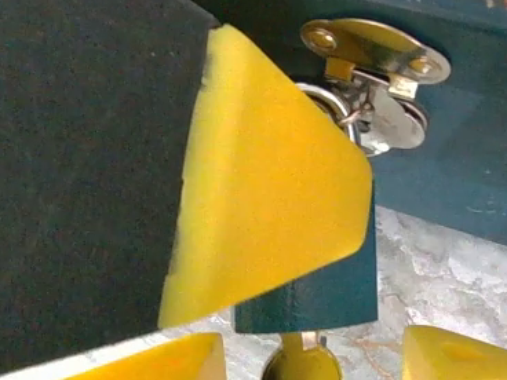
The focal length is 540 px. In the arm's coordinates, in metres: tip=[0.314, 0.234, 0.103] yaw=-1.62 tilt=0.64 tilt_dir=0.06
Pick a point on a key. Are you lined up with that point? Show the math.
Key: at (299, 379)
Going straight down, the gripper lands at: (313, 355)
Gap right in the picture ≈ -0.003 m
Gap up in the picture ≈ -0.004 m
Picture right, in the arm's axes = (cos(yaw), sin(yaw)) = (cos(-1.62), sin(-1.62)) = (-0.049, -0.999)
Picture up, in the arm's axes = (-sin(yaw), cos(yaw)) = (0.999, -0.049)
Move = gap right × picture right + gap up × picture up = -0.003 × (-0.049, -0.999) + (-0.004) × (0.999, -0.049) = (-0.004, 0.003) m
New position = tip + move = (0.314, 0.234) + (-0.004, 0.003) = (0.310, 0.237) m
Distance to move = √((-0.004)² + 0.003²) = 0.005 m
Lined up (within 0.02 m)? 0.005 < 0.02, so yes
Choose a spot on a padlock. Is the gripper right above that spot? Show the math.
Padlock: at (309, 300)
Going straight down, the gripper lands at: (313, 355)
Gap right in the picture ≈ 0.000 m
Gap up in the picture ≈ 0.010 m
Picture right, in the arm's axes = (cos(yaw), sin(yaw)) = (cos(-1.62), sin(-1.62)) = (-0.049, -0.999)
Picture up, in the arm's axes = (-sin(yaw), cos(yaw)) = (0.999, -0.049)
Move = gap right × picture right + gap up × picture up = 0.000 × (-0.049, -0.999) + 0.010 × (0.999, -0.049) = (0.010, 0.000) m
New position = tip + move = (0.314, 0.234) + (0.010, 0.000) = (0.324, 0.234) m
Distance to move = √(0.010² + 0.000²) = 0.010 m
Lined up (within 0.02 m)? 0.010 < 0.02, so yes
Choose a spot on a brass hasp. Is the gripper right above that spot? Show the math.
Brass hasp: at (375, 54)
Going straight down, the gripper lands at: (313, 355)
Gap right in the picture ≈ 0.012 m
Gap up in the picture ≈ 0.050 m
Picture right, in the arm's axes = (cos(yaw), sin(yaw)) = (cos(-1.62), sin(-1.62)) = (-0.049, -0.999)
Picture up, in the arm's axes = (-sin(yaw), cos(yaw)) = (0.999, -0.049)
Move = gap right × picture right + gap up × picture up = 0.012 × (-0.049, -0.999) + 0.050 × (0.999, -0.049) = (0.049, -0.014) m
New position = tip + move = (0.314, 0.234) + (0.049, -0.014) = (0.363, 0.220) m
Distance to move = √(0.049² + (-0.014)²) = 0.051 m
Lined up (within 0.02 m)? 0.051 ≥ 0.02, so no
